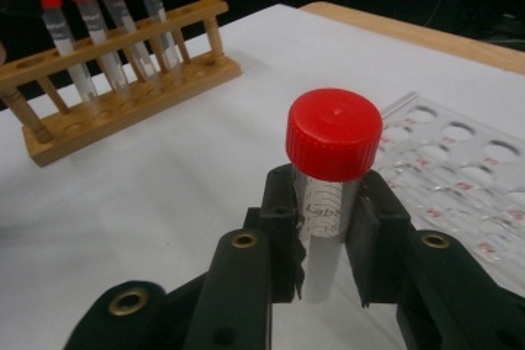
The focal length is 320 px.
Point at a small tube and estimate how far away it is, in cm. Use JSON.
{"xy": [117, 78], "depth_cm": 33.2}
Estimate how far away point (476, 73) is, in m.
0.347
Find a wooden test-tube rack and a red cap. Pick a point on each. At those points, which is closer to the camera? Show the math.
Wooden test-tube rack: at (61, 133), depth ≈ 32.3 cm
Red cap: at (334, 130), depth ≈ 5.6 cm
Comparison: 5.6 < 32.3
Closer to the camera: red cap
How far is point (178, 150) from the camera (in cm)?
30.7
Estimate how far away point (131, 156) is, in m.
0.308
